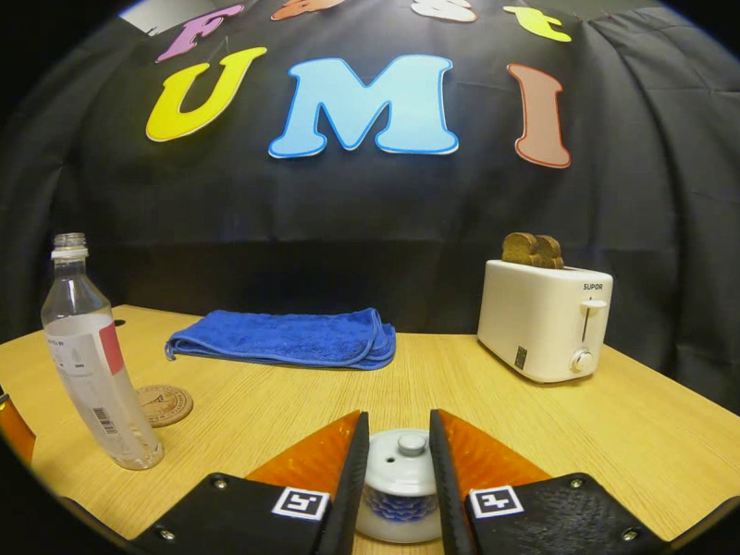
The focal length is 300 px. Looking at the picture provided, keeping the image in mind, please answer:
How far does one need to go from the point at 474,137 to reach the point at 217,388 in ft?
2.04

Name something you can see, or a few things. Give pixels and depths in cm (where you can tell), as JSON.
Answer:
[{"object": "white toaster", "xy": [544, 318], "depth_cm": 30.8}, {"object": "folded blue towel", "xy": [285, 339], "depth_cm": 42.0}, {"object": "table", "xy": [636, 429]}, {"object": "round cork coaster", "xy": [164, 404], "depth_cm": 23.0}, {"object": "small white teapot", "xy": [399, 494], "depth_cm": 9.5}, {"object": "lid knob", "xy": [412, 443], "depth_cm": 11.6}]

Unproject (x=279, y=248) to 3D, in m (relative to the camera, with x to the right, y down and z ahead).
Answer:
(-0.165, -0.061, 0.521)

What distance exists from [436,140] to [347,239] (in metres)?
0.27

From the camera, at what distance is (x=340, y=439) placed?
0.11m

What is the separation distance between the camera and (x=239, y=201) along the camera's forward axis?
0.51 m

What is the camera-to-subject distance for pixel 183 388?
0.28m

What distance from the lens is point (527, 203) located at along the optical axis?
1.650 feet

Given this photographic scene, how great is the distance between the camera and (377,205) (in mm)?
506

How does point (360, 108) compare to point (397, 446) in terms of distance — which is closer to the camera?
point (397, 446)

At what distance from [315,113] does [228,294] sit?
43.5cm

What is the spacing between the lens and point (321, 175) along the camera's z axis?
0.50m

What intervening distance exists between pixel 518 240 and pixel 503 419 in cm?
29.6

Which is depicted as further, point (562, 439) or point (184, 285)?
point (184, 285)

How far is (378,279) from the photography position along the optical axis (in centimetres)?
52.8

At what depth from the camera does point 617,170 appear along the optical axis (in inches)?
18.55

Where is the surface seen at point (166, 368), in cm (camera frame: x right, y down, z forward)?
(-28.6, 13.7, 32.1)
